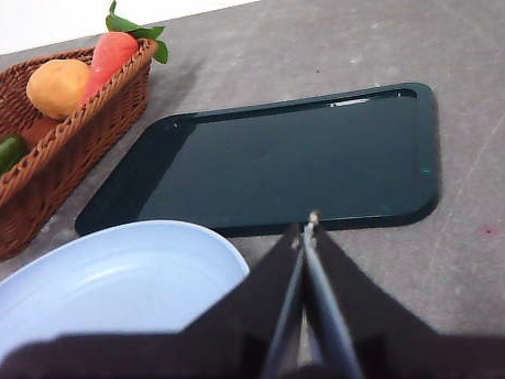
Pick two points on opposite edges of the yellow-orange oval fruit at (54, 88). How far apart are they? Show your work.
Physical size: about 5.9 cm
Edge pixels: (44, 113), (67, 60)
Size in pixels = sqrt((67 - 44)^2 + (113 - 60)^2) = 58 px
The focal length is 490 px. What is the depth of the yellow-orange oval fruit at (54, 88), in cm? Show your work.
Distance from the camera = focal length * physical size / size in pixels = 490 * 5.9 / 58 = 49.8 cm
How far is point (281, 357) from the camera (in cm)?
9.0
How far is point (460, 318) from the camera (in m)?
0.235
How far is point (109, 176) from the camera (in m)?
0.414
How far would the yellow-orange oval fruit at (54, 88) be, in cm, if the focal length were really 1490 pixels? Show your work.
Distance from the camera = focal length * physical size / size in pixels = 1490 * 5.9 / 58 = 151.6 cm
